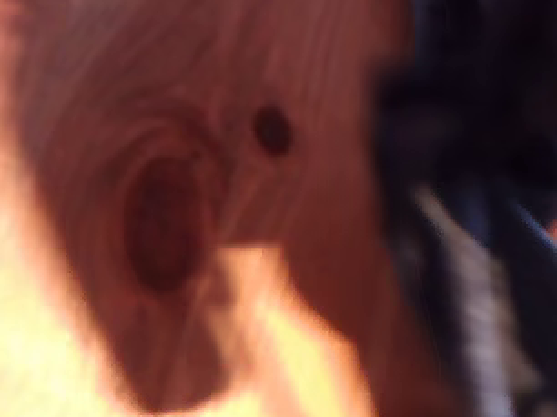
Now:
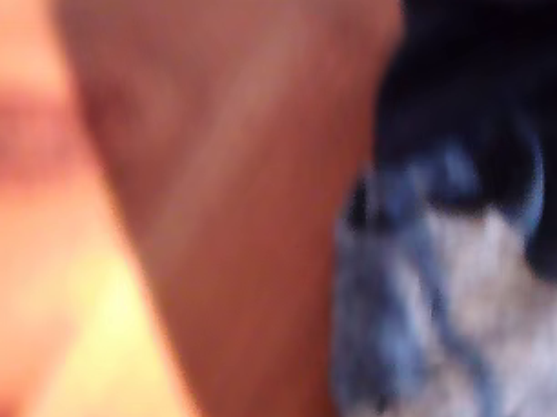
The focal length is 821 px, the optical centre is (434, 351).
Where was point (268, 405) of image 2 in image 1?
out of view
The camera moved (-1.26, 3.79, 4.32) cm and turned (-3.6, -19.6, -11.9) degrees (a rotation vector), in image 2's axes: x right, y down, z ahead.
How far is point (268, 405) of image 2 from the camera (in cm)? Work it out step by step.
Same point in image 1: out of view, so can't triangulate
Depth ≈ 13.7 cm
